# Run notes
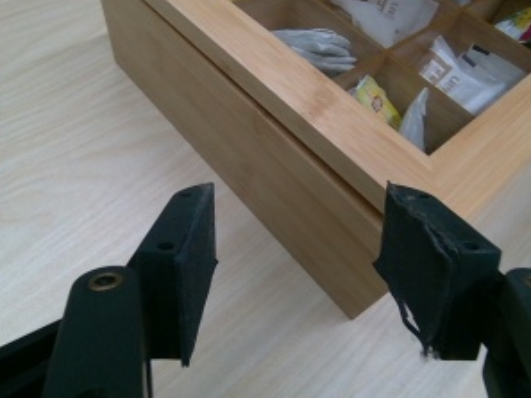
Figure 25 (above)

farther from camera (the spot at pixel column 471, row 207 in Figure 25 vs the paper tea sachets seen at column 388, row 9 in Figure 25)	paper tea sachets seen at column 388, row 9 in Figure 25
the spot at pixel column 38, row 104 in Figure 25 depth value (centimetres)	24.3
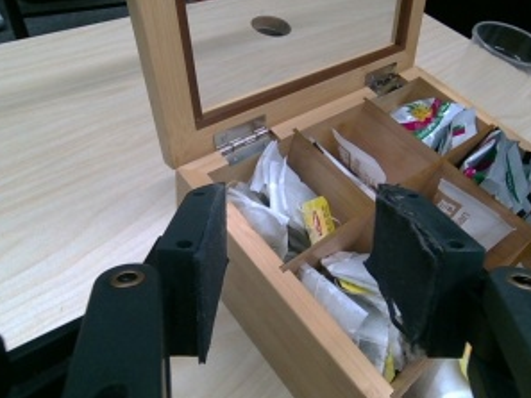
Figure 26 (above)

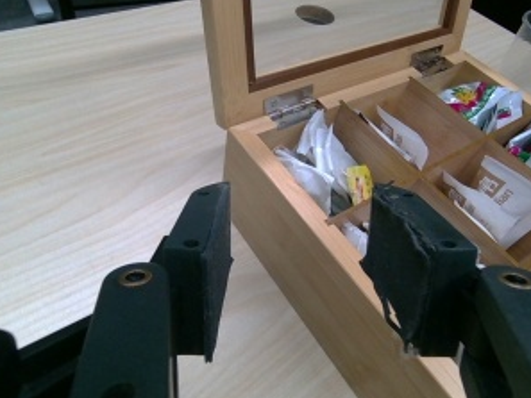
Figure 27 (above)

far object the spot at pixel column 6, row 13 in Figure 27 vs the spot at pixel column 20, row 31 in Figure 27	spot at pixel column 6, row 13 in Figure 27
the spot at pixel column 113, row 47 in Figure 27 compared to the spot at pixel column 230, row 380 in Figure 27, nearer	spot at pixel column 230, row 380 in Figure 27
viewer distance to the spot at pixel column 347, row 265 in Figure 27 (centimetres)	17.6
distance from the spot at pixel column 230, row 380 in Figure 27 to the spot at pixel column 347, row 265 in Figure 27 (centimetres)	9.4
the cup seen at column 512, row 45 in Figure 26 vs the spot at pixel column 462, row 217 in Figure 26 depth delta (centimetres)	11.1
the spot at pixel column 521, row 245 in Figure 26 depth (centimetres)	22.5
